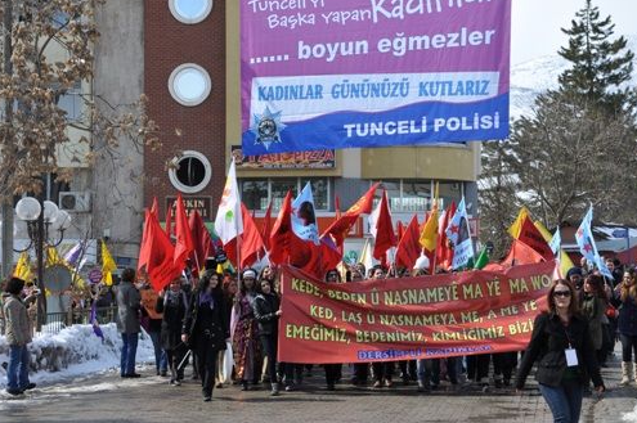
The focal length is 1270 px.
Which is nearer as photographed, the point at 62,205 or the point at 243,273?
the point at 243,273

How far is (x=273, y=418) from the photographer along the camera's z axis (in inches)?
555

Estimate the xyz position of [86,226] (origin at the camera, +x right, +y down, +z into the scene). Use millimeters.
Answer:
(-8402, 560, 45922)

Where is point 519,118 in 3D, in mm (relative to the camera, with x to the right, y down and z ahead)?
(9998, -4614, 62998)

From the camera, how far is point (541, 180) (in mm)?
56792

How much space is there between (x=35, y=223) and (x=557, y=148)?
33322 mm

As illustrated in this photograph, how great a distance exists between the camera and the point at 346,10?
2150cm

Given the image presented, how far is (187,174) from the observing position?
46502mm

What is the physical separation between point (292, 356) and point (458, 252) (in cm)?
465

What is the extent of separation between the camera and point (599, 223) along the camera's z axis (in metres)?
59.2

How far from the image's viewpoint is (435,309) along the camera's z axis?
1728 centimetres

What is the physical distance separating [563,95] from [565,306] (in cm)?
5903

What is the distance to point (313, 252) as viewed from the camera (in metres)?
19.2

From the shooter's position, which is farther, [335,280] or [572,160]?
[572,160]

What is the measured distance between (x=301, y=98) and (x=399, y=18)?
2191mm

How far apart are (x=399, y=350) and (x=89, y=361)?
7.09 m

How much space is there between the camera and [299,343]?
1698 centimetres

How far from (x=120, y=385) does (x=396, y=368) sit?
4266mm

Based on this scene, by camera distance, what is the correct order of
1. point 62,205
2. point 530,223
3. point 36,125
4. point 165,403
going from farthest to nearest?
point 62,205
point 36,125
point 530,223
point 165,403

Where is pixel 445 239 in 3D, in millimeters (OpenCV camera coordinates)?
(2274, 505, 22593)

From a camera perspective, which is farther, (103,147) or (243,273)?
(103,147)

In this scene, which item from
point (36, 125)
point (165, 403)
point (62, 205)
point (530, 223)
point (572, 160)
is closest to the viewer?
point (165, 403)

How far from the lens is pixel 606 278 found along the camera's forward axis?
21.9 meters
